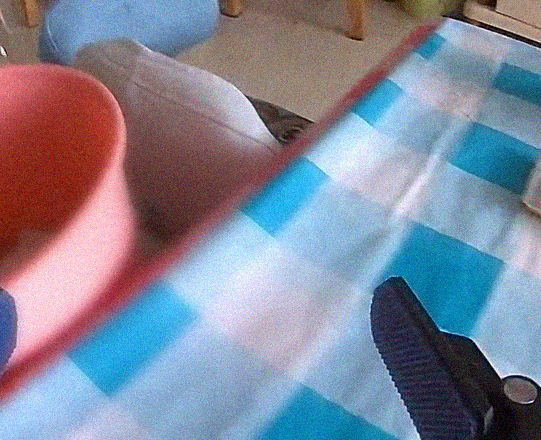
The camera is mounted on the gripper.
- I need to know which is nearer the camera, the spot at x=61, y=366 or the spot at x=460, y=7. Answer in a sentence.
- Comparing how far the spot at x=61, y=366 and the spot at x=460, y=7 are from the camera, the nearer is the spot at x=61, y=366.
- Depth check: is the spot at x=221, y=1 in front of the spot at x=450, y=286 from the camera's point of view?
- nope
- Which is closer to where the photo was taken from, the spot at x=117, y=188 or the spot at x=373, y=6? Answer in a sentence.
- In this photo, of the spot at x=117, y=188 and the spot at x=373, y=6, the one closer to the camera is the spot at x=117, y=188.
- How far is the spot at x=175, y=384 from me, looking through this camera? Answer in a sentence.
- The spot at x=175, y=384 sits 20.2 cm from the camera.
